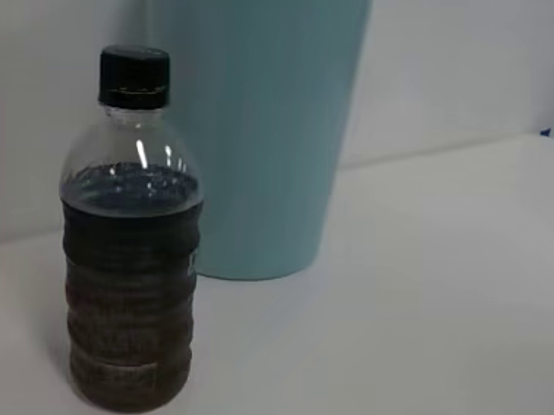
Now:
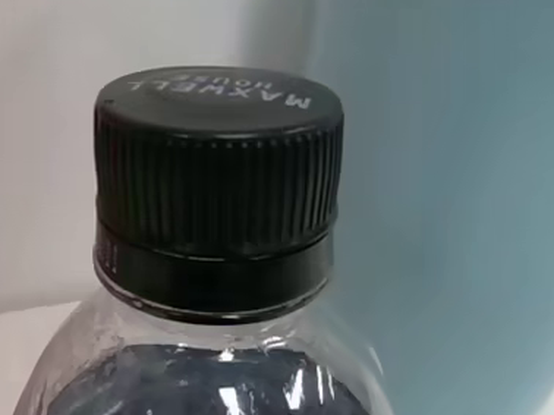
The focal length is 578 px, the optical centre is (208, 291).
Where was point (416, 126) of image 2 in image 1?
[202, 93]
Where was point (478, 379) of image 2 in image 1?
[264, 236]
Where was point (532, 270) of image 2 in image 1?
[273, 164]
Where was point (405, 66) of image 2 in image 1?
[192, 63]
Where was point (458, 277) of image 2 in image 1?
[238, 172]
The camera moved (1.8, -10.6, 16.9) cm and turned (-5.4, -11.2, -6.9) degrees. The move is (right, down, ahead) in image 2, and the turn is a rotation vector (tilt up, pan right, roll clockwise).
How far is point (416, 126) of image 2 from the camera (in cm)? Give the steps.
Same point in image 1: (202, 93)
Lens distortion: small
With the camera's turn undone = (202, 93) rotated by (5.4, 11.2, 6.9) degrees = (347, 33)
Shift in y = 33 - 126 = -93 px
Pixels from centre = 33 - 291 = -258 px
Depth = (focal length × move down - pixels from centre × move ahead) / shift = (578 × (-10.6) - (-258) × 16.9) / (-93) = (-6126.8 - (-4360.2)) / (-93) = -1766.6 / (-93) = 19.0 cm
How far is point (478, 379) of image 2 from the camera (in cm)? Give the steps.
Same point in image 1: (264, 236)
Lens distortion: small
With the camera's turn undone = (264, 236) rotated by (5.4, 11.2, 6.9) degrees = (393, 192)
Shift in y = 192 - 379 = -187 px
Pixels from centre = 192 - 291 = -99 px
Depth = (focal length × move down - pixels from centre × move ahead) / shift = (578 × (-10.6) - (-99) × 16.9) / (-187) = (-6126.8 - (-1673.1)) / (-187) = -4453.7 / (-187) = 23.8 cm
